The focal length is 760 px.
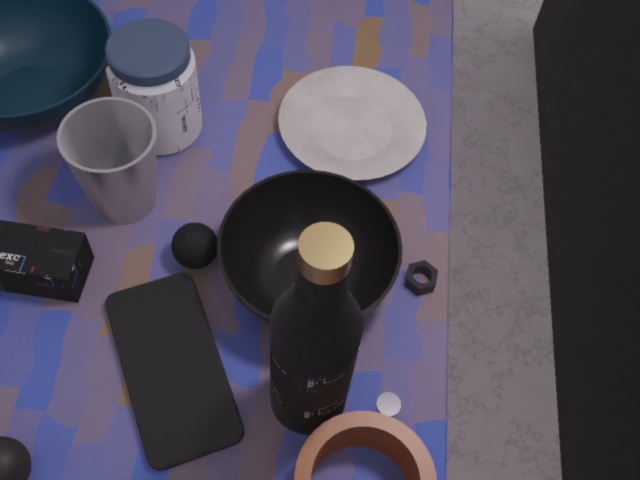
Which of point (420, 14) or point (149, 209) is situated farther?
point (420, 14)

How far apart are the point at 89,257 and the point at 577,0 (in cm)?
112.7

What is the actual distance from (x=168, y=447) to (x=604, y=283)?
0.771 metres

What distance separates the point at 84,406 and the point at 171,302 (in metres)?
0.106

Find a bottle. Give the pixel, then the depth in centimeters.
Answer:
(315,332), 45.5 centimeters

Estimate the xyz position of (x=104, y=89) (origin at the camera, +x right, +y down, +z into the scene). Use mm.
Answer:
(-215, -150, 763)

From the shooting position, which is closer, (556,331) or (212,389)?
(212,389)

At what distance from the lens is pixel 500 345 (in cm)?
132.3

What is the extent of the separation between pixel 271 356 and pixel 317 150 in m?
0.269

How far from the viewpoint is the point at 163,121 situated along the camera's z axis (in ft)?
2.225

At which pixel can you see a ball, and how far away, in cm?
(194, 245), 63.1 cm

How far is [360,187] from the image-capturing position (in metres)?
0.645

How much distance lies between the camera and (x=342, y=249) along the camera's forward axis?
40.9 cm

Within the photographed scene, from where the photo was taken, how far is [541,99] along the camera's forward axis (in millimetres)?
1599

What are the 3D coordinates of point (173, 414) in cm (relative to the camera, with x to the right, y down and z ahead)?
(-11.2, 13.3, 58.4)

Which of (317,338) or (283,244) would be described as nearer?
(317,338)

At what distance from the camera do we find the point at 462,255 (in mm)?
1416

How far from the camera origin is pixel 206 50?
79.9 cm

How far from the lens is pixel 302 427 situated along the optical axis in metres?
0.576
